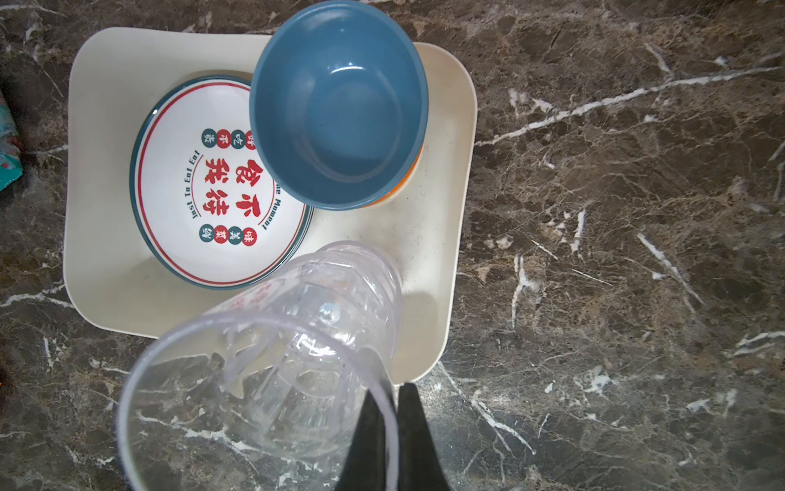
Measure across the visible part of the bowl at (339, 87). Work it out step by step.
Actual size ≈ 11.5 cm
Edges: (250, 104), (427, 104)
Apparent size = 427 − 250 = 177 px
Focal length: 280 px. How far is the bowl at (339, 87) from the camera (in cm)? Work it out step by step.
Depth = focal length × actual size ÷ apparent size = 280 × 11.5 ÷ 177 = 18.2 cm
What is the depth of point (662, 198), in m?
0.260
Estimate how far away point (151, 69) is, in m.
0.274
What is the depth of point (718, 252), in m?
0.256
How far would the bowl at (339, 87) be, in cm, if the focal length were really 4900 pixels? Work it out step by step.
Depth = focal length × actual size ÷ apparent size = 4900 × 11.5 ÷ 177 = 318.4 cm
